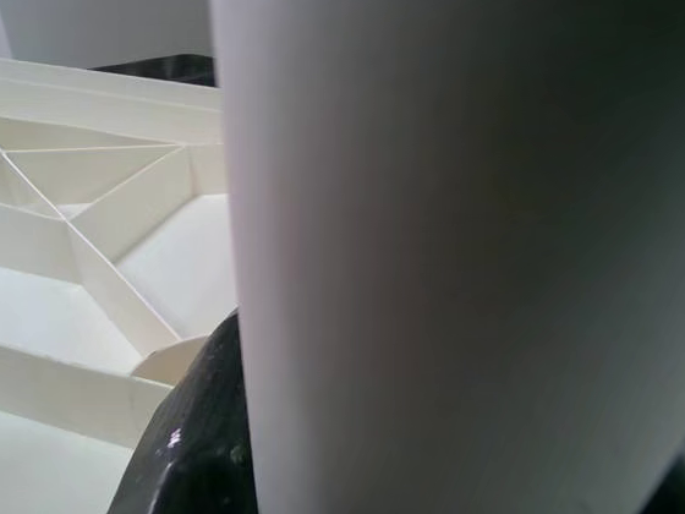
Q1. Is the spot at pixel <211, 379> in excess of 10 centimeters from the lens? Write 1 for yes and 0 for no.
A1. 0

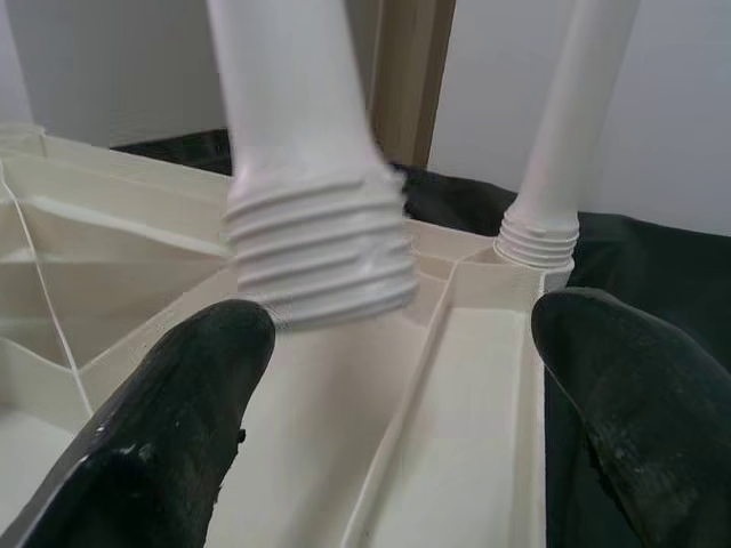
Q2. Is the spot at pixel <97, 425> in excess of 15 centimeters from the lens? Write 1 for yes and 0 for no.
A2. 0

